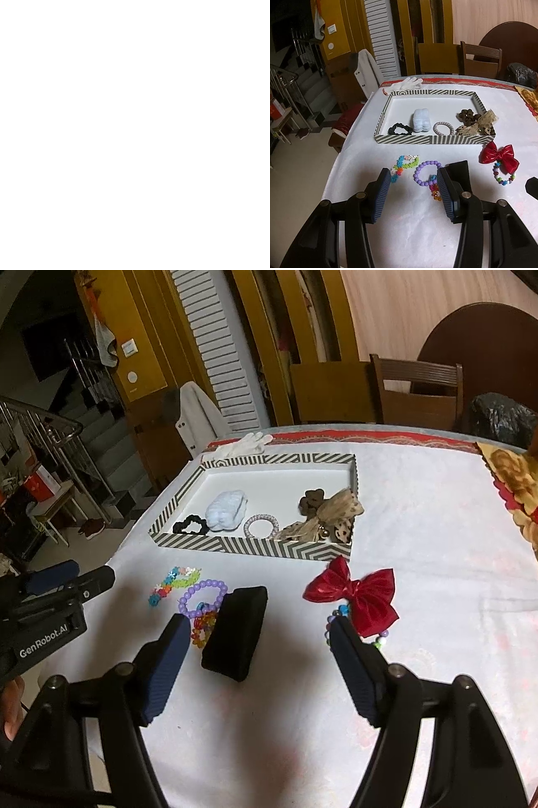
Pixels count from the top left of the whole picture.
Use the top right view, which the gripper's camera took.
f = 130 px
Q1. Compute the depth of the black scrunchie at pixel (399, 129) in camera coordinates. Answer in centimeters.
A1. Looking through the camera, the black scrunchie at pixel (399, 129) is about 38.3 centimeters away.

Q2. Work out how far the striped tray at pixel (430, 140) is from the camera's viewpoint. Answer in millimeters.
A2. Seen from the camera, the striped tray at pixel (430, 140) lies at a depth of 314 millimeters.

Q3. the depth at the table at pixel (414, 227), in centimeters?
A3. The distance from the camera to the table at pixel (414, 227) is 20.1 centimeters.

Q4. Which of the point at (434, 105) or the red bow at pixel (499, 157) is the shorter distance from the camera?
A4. Depth-wise, of the point at (434, 105) and the red bow at pixel (499, 157), the nearer is the red bow at pixel (499, 157).

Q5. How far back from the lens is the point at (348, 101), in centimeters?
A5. Seen from the camera, the point at (348, 101) lies at a depth of 110.6 centimeters.

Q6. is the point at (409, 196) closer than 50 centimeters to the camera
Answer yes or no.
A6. Yes

